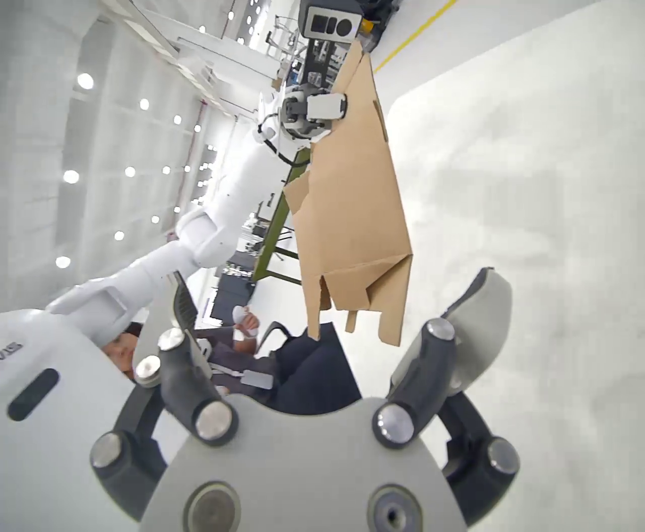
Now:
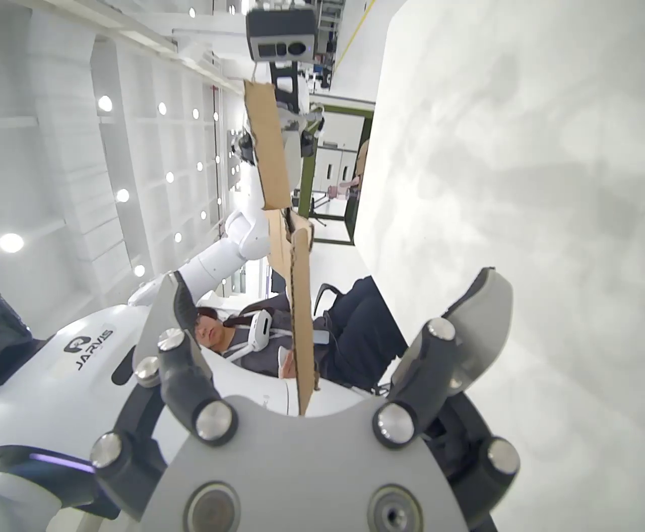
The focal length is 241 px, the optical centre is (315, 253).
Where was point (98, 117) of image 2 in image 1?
[73, 91]
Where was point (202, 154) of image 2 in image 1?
[172, 160]
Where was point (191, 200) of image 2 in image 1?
[146, 201]
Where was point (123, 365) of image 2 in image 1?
[25, 394]
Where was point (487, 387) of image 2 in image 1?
hidden
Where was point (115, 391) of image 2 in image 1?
[10, 427]
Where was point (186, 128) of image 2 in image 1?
[163, 130]
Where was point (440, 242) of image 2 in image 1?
[422, 310]
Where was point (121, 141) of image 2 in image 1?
[89, 122]
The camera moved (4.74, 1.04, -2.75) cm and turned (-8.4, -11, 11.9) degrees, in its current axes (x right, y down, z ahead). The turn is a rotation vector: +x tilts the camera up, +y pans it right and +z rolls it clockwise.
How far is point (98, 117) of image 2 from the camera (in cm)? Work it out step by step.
Same point in image 1: (73, 91)
Lens distortion: too large to triangulate
Depth ≈ 383.9 cm
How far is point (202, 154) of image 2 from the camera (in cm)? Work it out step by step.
Same point in image 1: (172, 160)
Lens distortion: small
Corrected for the turn = (172, 160) rotated by (8.4, 11, -11.9) degrees = (204, 155)
Disparity in x = 204 - 202 = 2 px, too small to triangulate
Depth ≈ 657.2 cm
